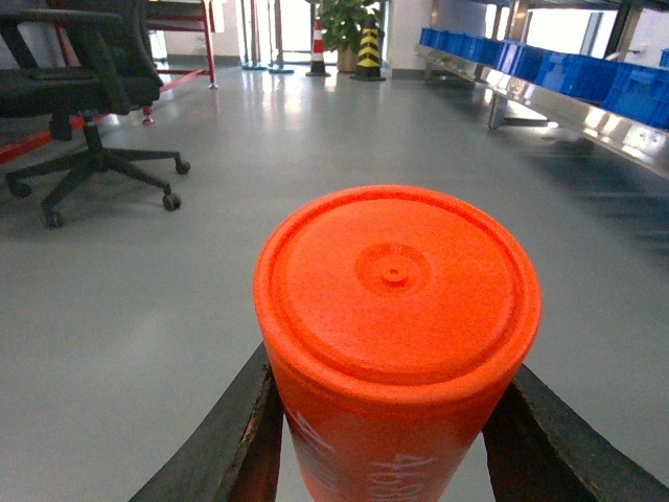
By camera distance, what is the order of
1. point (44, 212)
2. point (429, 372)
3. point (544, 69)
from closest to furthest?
1. point (429, 372)
2. point (44, 212)
3. point (544, 69)

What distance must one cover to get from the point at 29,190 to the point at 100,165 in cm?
32.6

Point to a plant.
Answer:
(344,21)

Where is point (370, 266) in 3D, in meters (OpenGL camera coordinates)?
(0.005, -0.001, -0.069)

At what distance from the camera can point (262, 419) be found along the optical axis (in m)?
0.069

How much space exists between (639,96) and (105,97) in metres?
1.648

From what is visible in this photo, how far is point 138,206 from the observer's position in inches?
60.08

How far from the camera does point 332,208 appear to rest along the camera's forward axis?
76 mm

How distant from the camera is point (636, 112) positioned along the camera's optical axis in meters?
1.306

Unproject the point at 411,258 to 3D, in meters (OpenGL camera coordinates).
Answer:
(0.011, 0.000, -0.070)

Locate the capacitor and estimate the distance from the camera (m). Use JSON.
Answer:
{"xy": [397, 304], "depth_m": 0.065}

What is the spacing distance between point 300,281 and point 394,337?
1.7cm

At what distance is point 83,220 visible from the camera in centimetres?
142.5

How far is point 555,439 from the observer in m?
0.064

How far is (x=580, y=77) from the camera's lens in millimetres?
1557

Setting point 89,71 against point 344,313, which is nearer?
point 344,313

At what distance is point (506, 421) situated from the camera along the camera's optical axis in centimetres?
7.6

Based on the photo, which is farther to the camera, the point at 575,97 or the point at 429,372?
the point at 575,97

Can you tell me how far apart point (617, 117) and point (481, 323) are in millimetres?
1561
